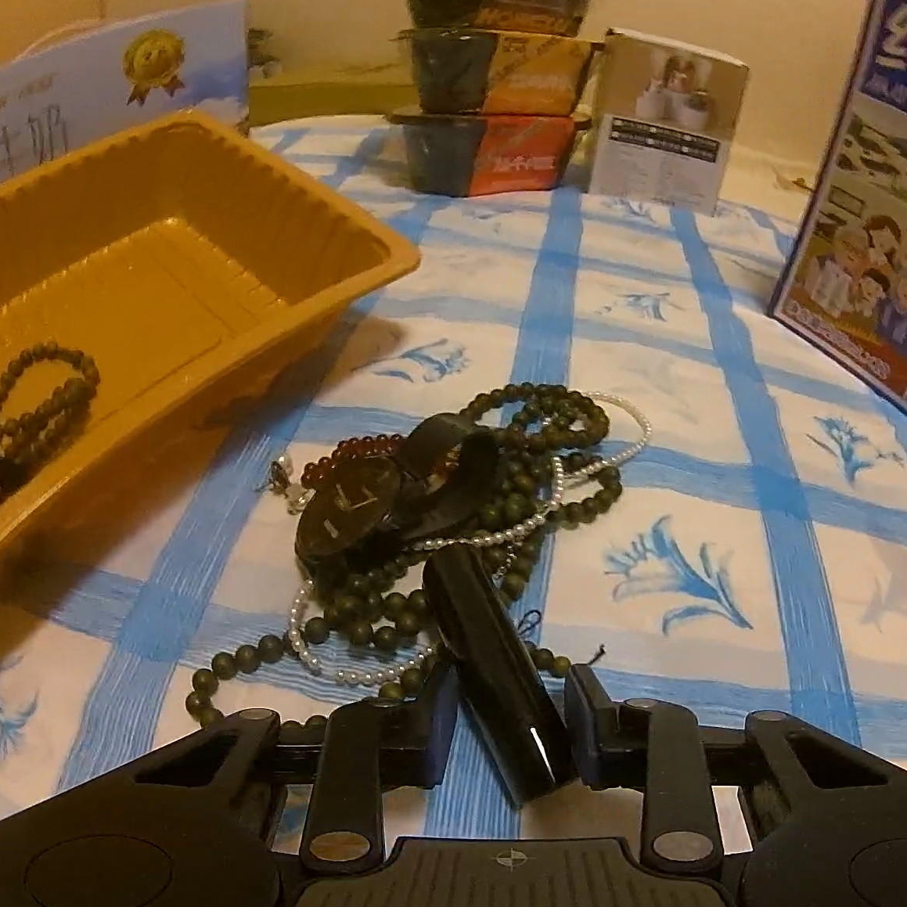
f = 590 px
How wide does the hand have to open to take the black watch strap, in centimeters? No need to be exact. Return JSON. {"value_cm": 3}
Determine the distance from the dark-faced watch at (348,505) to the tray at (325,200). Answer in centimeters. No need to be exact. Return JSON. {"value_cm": 18}
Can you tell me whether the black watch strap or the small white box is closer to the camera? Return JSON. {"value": "black watch strap"}
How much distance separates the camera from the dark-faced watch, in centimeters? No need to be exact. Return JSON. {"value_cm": 19}
